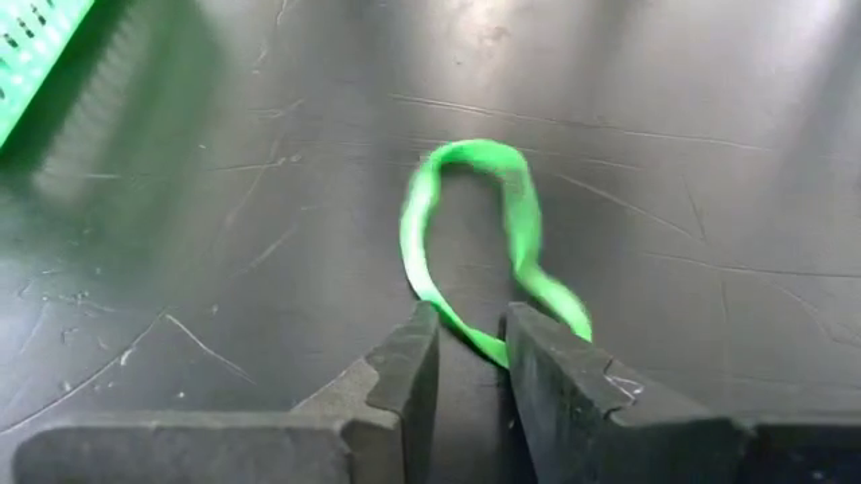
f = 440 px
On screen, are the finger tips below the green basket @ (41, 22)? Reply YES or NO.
YES
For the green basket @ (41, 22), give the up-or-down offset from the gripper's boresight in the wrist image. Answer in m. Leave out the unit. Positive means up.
0.074
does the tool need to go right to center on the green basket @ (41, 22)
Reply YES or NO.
NO
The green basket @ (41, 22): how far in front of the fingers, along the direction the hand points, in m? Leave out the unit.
0.047
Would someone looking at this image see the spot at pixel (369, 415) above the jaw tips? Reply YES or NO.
NO
